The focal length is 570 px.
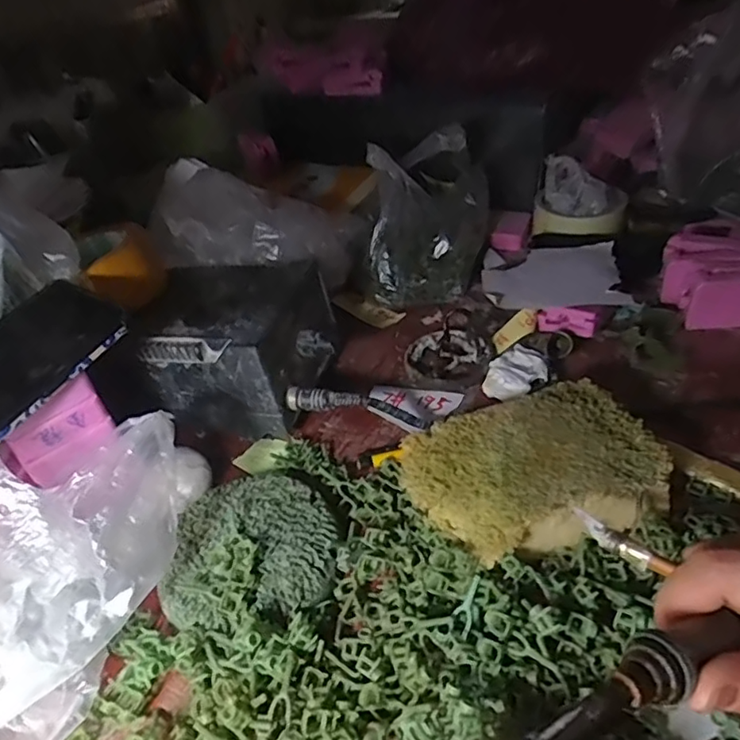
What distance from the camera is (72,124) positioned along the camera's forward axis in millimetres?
663

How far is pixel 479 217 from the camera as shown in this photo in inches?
21.52

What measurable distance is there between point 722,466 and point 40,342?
0.443m

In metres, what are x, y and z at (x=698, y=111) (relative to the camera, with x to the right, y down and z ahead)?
(0.314, -0.248, 0.544)

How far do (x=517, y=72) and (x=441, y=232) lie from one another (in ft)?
0.502

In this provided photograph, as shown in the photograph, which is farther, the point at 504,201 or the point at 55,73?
the point at 55,73

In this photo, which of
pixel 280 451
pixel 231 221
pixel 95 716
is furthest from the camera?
pixel 231 221

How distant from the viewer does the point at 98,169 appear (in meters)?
0.700

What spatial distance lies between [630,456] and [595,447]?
19mm

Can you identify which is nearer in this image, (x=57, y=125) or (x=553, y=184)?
(x=553, y=184)

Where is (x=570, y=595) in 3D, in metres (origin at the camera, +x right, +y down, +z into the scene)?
(0.101, 0.114, 0.287)

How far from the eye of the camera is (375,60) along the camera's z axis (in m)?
0.595

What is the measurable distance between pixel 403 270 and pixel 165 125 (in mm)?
404

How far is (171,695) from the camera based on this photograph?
0.290m

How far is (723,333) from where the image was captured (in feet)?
1.498

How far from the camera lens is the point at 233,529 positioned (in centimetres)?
33.1

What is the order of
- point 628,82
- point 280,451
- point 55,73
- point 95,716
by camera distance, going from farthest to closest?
point 55,73, point 628,82, point 280,451, point 95,716

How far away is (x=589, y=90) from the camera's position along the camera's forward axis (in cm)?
61.0

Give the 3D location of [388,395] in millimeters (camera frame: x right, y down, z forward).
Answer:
(15, 20, 443)

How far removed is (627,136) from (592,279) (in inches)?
7.72

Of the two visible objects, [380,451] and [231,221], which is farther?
[231,221]

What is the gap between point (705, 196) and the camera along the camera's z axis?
0.542 m

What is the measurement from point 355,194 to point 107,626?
0.458 metres
